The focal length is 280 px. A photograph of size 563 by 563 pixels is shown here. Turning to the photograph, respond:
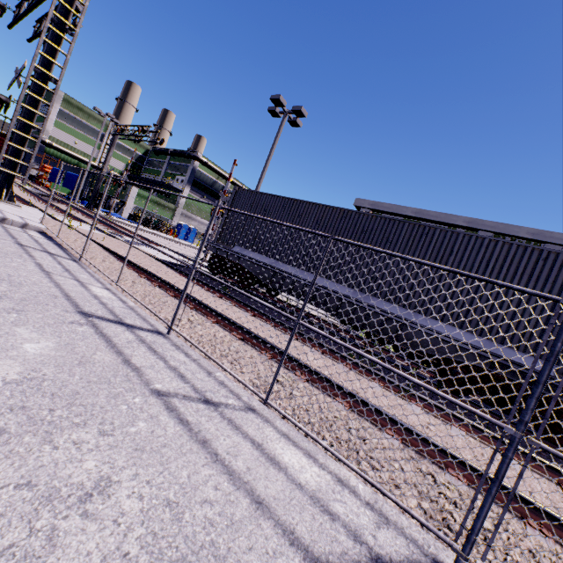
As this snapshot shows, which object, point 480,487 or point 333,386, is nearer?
point 480,487

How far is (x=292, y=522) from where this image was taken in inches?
78.5

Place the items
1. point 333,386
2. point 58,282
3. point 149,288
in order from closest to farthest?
point 333,386
point 58,282
point 149,288

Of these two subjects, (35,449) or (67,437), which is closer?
(35,449)

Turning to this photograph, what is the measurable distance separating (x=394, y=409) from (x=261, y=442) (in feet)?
9.49

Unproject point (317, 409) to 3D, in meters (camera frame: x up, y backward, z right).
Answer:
(-1.64, -3.61, 0.46)

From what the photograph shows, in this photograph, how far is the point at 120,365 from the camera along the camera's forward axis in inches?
123

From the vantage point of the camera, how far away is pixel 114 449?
202 centimetres

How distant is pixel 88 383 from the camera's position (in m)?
2.61

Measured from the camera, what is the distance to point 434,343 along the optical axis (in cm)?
710

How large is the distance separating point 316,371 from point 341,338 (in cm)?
461

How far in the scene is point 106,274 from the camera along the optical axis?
6.41 m

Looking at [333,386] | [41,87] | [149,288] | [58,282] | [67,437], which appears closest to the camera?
[67,437]

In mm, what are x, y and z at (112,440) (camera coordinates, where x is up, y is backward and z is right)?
(-1180, -2092, -1258)

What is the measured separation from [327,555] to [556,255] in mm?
7604

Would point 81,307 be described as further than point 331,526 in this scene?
Yes

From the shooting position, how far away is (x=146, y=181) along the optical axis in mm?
54938

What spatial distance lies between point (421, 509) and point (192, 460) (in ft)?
6.33

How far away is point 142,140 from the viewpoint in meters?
25.8

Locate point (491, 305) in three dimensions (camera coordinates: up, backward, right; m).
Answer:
(-0.57, -6.66, 4.97)

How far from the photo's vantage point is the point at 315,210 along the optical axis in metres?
9.84

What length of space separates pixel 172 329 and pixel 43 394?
2135 mm

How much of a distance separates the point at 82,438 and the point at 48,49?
1428cm
